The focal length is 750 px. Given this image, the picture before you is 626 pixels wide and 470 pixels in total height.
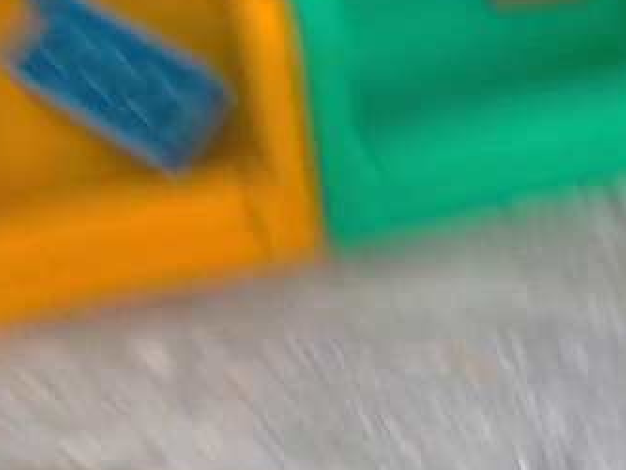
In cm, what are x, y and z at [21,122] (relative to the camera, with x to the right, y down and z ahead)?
(-9.6, -3.7, 24.0)

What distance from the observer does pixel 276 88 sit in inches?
6.85

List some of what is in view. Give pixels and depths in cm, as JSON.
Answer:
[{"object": "green bin", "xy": [528, 136], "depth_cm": 19.6}]

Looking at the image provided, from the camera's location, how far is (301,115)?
17.9 cm

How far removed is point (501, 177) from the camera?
0.660 ft

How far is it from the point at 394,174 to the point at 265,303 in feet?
0.206

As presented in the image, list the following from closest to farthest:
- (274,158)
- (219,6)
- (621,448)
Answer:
(274,158)
(621,448)
(219,6)

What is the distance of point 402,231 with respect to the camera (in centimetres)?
20.5

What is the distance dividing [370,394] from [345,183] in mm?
70

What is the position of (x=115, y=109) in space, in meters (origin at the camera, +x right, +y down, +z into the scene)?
(-0.059, -0.037, 0.220)

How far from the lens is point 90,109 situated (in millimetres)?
219

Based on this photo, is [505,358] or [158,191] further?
[505,358]

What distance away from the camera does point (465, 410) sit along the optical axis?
0.732ft

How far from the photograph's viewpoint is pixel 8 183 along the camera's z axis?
23.5 centimetres

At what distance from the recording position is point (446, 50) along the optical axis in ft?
0.816

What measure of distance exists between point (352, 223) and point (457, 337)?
55mm

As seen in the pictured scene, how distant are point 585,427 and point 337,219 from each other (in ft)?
0.319

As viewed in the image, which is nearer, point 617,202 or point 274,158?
point 274,158
